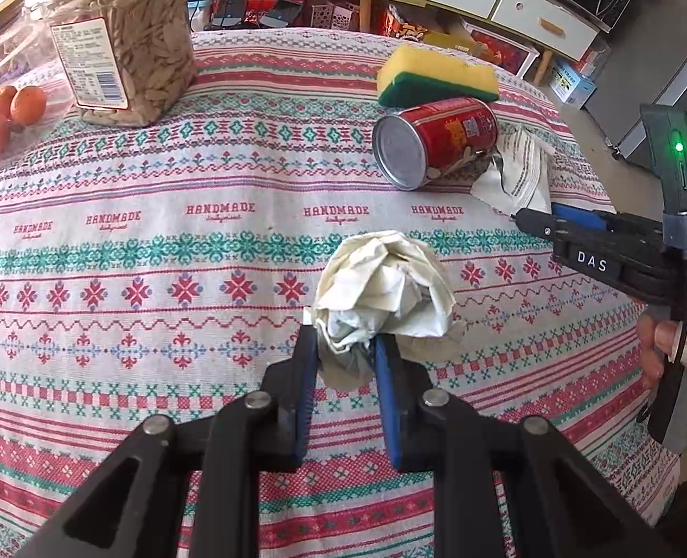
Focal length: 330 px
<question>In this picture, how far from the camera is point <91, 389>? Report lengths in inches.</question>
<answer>It's roughly 5.0 in from the lens.</answer>
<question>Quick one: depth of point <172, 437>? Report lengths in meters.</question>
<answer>Maybe 0.064 m.</answer>
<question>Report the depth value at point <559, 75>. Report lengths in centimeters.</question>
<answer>Its depth is about 102.1 cm.</answer>
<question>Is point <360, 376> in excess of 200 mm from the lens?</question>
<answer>Nope.</answer>
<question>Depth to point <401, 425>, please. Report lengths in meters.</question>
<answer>About 0.072 m from the camera.</answer>
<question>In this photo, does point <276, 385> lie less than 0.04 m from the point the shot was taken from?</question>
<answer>Nope.</answer>
